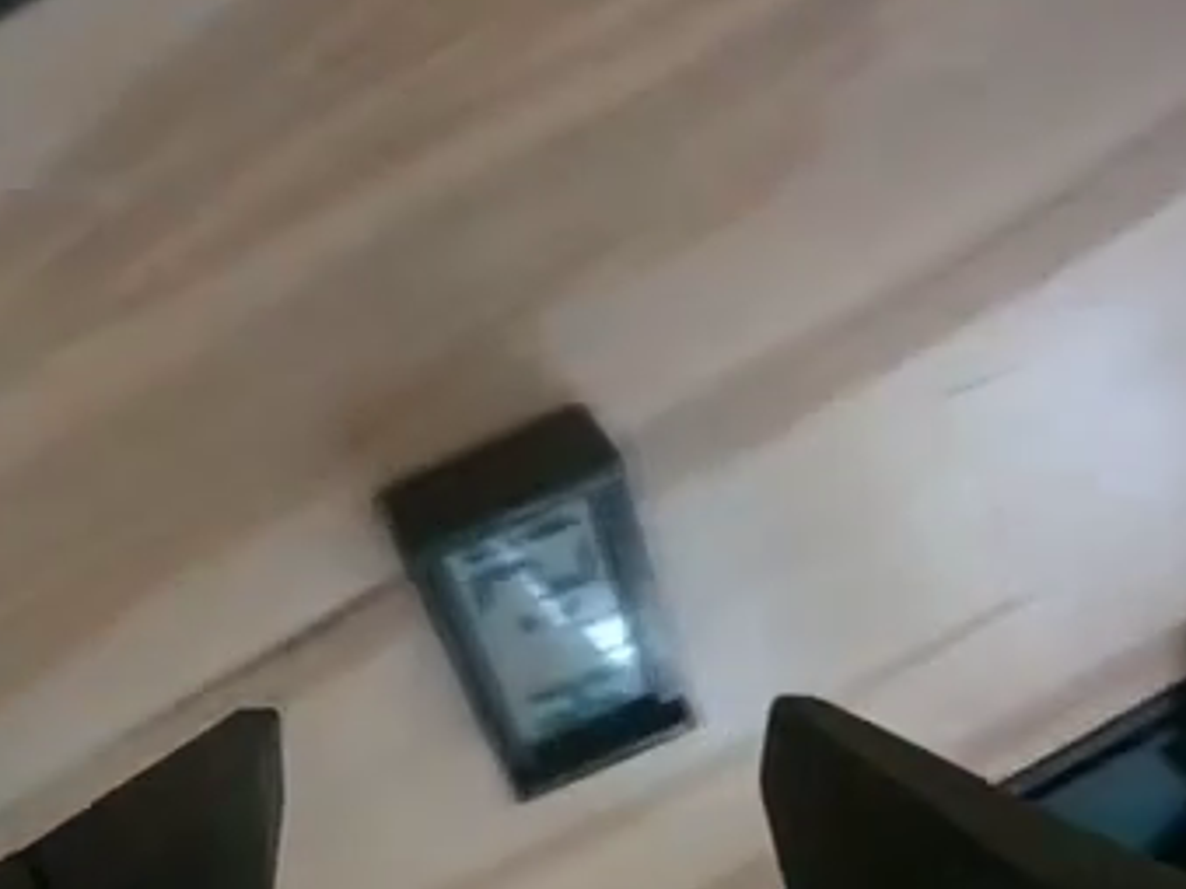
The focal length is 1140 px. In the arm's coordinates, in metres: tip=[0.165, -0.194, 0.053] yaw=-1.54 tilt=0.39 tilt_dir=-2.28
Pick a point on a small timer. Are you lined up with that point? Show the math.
Small timer: at (537, 638)
Going straight down, the gripper lands at: (364, 416)
Gap right in the image ≈ 0.025 m
Gap up in the image ≈ -0.041 m
Image right, in the arm's axes = (cos(yaw), sin(yaw)) = (cos(-1.54), sin(-1.54)) = (0.031, -1.000)
Image up, in the arm's axes = (-sin(yaw), cos(yaw)) = (1.000, 0.031)
Move = gap right × image right + gap up × image up = 0.025 × (0.031, -1.000) + (-0.041) × (1.000, 0.031) = (-0.040, -0.026) m
Target = tip + move = (0.165, -0.194) + (-0.040, -0.026) = (0.125, -0.220) m
Distance to move = √((-0.040)² + (-0.026)²) = 0.048 m
Lined up (within 0.02 m)? 0.048 ≥ 0.02, so no
